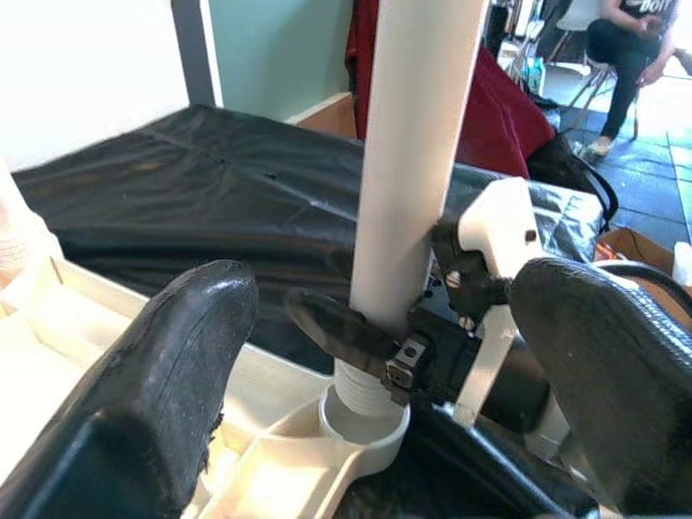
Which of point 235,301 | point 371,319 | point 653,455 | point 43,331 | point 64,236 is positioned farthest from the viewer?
point 64,236

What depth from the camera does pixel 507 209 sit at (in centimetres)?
19.6

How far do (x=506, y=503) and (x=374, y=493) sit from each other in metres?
0.079

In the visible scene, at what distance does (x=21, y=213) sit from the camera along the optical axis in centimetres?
38.4

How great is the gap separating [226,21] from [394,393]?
36.33 inches

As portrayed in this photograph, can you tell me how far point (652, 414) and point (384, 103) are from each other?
5.52 inches

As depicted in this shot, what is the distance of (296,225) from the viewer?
522 mm

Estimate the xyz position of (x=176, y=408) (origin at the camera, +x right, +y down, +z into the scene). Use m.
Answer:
(-0.025, 0.022, 0.063)

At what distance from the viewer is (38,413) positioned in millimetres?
273

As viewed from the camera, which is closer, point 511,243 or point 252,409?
point 511,243

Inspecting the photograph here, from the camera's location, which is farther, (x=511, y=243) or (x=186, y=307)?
(x=511, y=243)

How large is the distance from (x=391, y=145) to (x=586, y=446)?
13.7 centimetres

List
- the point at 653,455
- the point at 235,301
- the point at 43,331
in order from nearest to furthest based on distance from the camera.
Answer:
the point at 653,455
the point at 235,301
the point at 43,331

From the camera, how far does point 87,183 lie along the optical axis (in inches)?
23.87

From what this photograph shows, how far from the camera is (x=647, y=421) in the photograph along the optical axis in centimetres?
6.3

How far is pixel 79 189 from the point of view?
59.3cm

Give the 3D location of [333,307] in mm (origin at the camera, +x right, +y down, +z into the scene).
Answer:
(-9, 27, 238)

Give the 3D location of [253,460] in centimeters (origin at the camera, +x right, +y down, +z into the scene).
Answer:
(-5.5, 11.5, 25.0)

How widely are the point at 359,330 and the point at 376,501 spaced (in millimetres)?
111

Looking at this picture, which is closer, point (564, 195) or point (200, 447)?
point (200, 447)

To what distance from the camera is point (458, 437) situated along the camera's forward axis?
0.934ft

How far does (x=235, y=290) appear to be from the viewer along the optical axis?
86mm

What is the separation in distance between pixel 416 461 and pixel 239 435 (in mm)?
113
